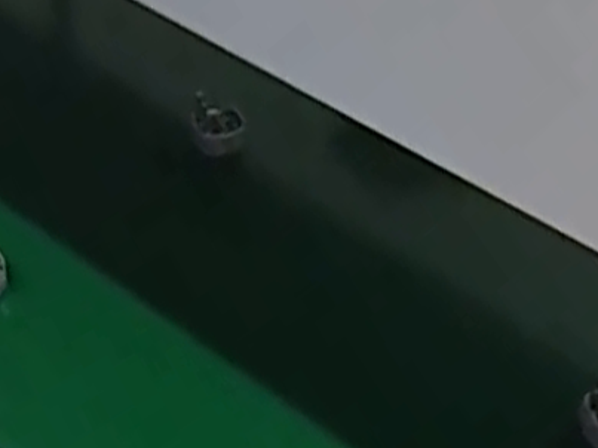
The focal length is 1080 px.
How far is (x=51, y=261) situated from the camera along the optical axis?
48.7 centimetres

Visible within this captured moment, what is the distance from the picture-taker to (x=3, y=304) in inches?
18.45

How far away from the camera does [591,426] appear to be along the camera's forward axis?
1.438 ft

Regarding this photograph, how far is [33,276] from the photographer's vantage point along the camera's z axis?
0.481 meters

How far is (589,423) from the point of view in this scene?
438mm
